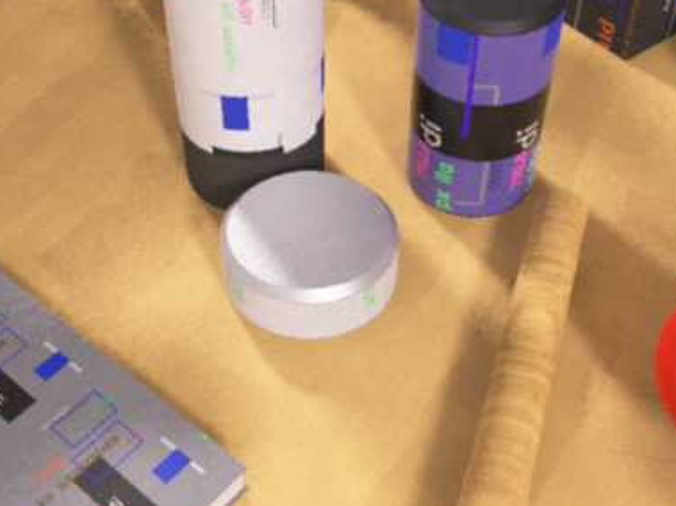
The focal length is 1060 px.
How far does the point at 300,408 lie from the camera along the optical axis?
1.562 ft

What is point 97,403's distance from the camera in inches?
17.96

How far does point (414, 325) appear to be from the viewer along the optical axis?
20.03 inches

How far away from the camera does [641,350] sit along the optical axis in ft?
1.64

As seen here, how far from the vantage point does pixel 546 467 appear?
0.46 metres

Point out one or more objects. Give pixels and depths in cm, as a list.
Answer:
- can (482, 79): 48.4 cm

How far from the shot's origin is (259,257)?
48.9 centimetres

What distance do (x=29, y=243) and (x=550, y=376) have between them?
0.27 meters

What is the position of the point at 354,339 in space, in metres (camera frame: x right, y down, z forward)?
(0.007, 0.040, 0.503)

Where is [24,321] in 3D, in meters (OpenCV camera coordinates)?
(-0.146, 0.032, 0.486)

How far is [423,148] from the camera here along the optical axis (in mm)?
534

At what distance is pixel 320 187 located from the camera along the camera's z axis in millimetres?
520
